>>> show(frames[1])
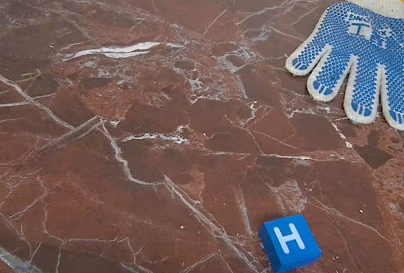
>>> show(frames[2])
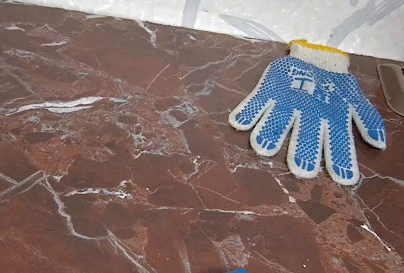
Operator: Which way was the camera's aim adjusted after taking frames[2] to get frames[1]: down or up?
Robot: Down.
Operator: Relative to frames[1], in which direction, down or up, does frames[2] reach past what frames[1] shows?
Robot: Up.
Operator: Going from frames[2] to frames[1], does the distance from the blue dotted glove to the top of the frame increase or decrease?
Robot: Decrease.
